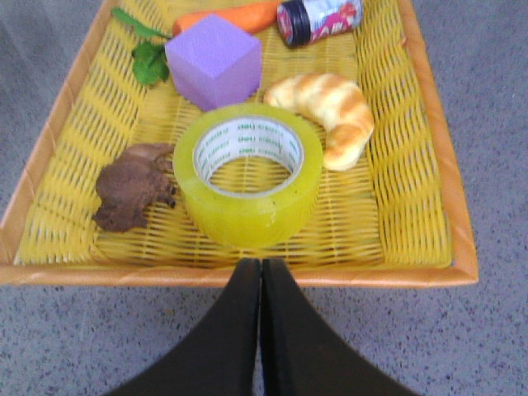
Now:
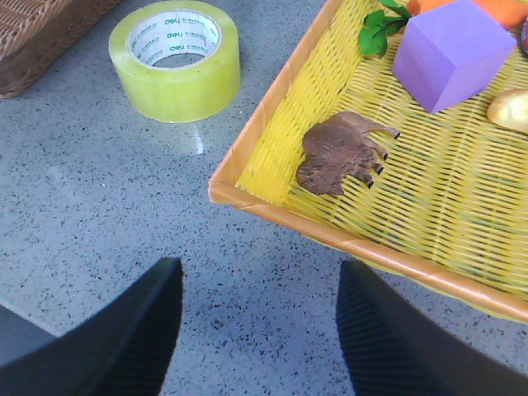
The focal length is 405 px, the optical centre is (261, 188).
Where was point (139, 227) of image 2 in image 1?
out of view
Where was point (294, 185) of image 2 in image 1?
[100, 230]
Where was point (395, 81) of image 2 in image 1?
[183, 99]
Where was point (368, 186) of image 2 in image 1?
[171, 206]
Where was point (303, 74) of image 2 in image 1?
[71, 125]
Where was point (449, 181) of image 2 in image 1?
[242, 178]
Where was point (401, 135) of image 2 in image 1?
hidden
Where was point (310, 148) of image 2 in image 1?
[102, 192]
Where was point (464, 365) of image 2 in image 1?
on the gripper
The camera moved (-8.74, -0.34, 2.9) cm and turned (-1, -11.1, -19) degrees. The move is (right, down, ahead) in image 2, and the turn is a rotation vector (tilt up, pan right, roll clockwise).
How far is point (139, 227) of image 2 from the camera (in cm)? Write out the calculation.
Match in image 1: out of view, so can't triangulate
Depth ~ 30.1 cm
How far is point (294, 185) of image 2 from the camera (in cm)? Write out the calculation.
Match in image 1: (100, 230)
Lens distortion: small
Without the rotation = (100, 230) rotated by (1, 11.1, 19) degrees = (181, 182)
Shift in x = 181 - 294 = -113 px
Pixels from centre = 181 - 261 = -80 px
Depth = (focal length * move right - pixels from centre * move ahead) / shift = (405 * (-8.74) - (-80) * 2.9) / (-113) = (-3539.7 - (-232)) / (-113) = -3307.7 / (-113) = 29.3 cm
